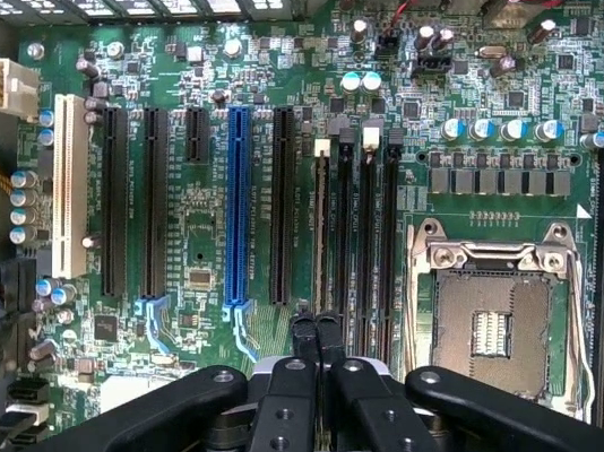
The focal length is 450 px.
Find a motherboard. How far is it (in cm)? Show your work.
Location: (225, 180)
Edge pixels: (13, 201), (599, 189)
Size in pixels = √((599 - 13)² + (201 - 189)²) = 586 px
Actual size ≈ 27.1 cm
Depth = focal length · actual size / size in pixels = 450 · 27.1 / 586 = 20.8 cm
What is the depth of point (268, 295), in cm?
21.1
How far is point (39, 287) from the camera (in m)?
0.21
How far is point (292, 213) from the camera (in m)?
0.21
